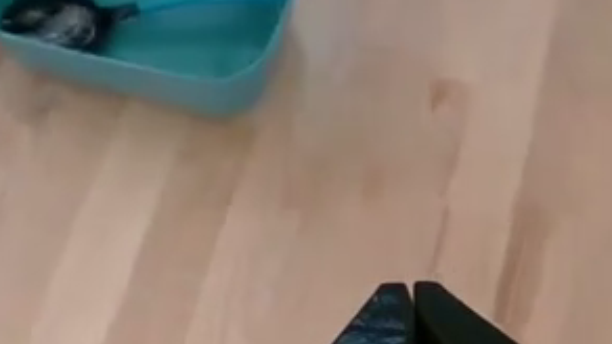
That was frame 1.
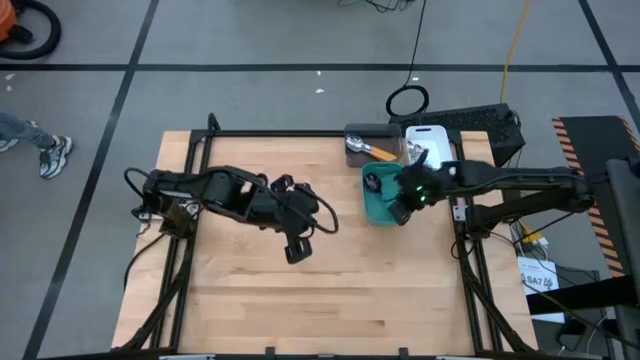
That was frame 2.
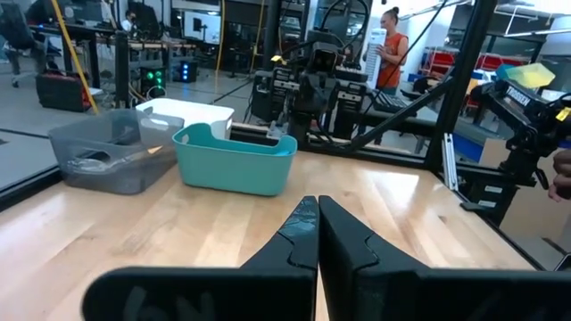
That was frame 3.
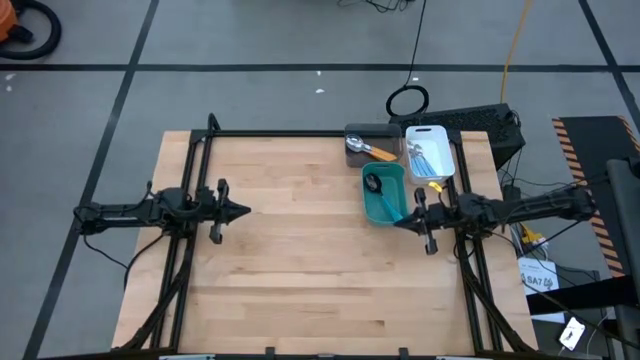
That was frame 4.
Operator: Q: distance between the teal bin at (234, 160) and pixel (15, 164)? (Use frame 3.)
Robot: Approx. 243.3 cm.
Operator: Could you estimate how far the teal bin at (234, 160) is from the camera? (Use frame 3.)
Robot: Approx. 46.7 cm.
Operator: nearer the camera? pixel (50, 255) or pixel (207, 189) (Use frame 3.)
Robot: Pixel (50, 255).
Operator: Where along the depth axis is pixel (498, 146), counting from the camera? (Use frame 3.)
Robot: Approx. 225.2 cm.
